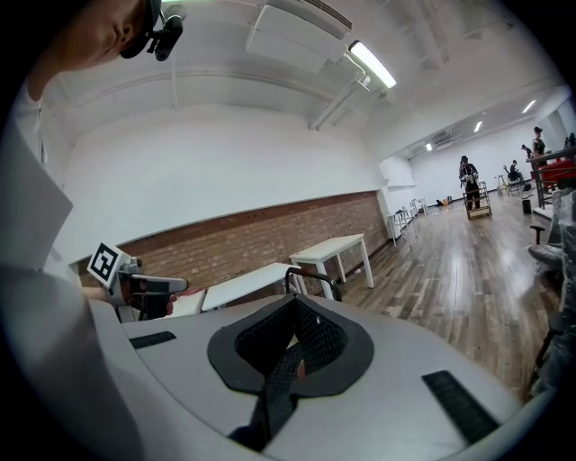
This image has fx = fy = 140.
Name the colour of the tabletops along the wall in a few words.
White
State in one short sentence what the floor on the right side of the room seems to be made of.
The floor seems to be made of wood or wood-look planks.
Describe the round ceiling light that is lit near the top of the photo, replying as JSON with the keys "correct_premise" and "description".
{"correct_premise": false, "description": "The lit ceiling light near the top is not round; it is a long, straight tube-style light giving off white light."}
How much farther off is the surface at x=416, y=185 than the spot @ x=310, y=275? Give it in m. A rough figure will do.
approximately 4.0 meters
I'm wondering how far the spot @ x=310, y=275 is from the surface at x=416, y=185. Give it in m. A rough figure will do.
approximately 6.9 meters
Along the viewing direction, how far away is the surface at x=254, y=264? Give it in m. A rough figure will do.
approximately 1.5 meters
